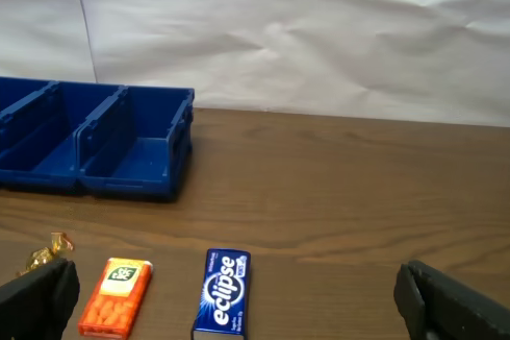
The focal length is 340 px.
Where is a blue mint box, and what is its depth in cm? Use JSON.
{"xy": [220, 322], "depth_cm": 24.2}
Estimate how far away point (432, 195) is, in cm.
42.6
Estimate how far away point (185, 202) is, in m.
0.389
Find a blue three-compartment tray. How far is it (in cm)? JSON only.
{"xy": [42, 130], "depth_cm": 44.0}
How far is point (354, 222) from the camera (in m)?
0.375
